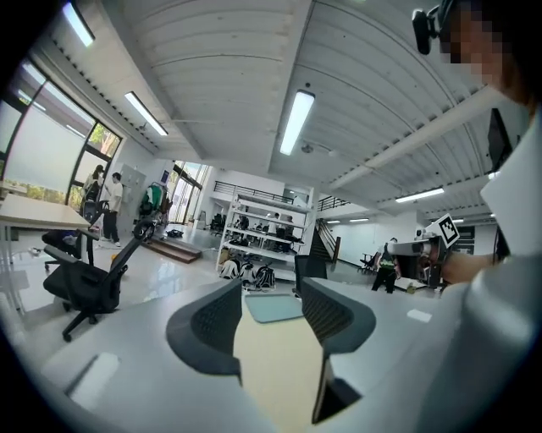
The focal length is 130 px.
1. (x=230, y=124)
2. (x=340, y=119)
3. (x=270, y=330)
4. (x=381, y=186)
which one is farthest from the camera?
(x=381, y=186)

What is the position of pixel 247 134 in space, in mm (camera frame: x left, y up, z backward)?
(464, 1629, -2268)

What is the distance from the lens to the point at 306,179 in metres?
3.597

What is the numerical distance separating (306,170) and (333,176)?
28.63 inches

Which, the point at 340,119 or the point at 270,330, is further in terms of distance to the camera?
the point at 340,119

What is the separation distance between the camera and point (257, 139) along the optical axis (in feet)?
7.776

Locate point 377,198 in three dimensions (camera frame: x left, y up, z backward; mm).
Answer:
(-3477, 598, -3461)

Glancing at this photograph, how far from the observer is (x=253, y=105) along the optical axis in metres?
1.541

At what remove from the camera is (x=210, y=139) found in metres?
2.559

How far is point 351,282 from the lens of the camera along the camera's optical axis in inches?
130.92

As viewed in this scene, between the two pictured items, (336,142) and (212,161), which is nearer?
(336,142)

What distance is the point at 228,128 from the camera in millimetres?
2130

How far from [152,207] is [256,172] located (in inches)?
144.50

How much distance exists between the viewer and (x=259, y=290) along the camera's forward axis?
2.244m

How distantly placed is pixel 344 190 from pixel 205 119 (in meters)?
4.114

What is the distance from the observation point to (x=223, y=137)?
2.441 m

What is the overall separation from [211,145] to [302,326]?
3.698m

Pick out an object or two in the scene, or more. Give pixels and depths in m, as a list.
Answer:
- tray (273,305): 0.637 m
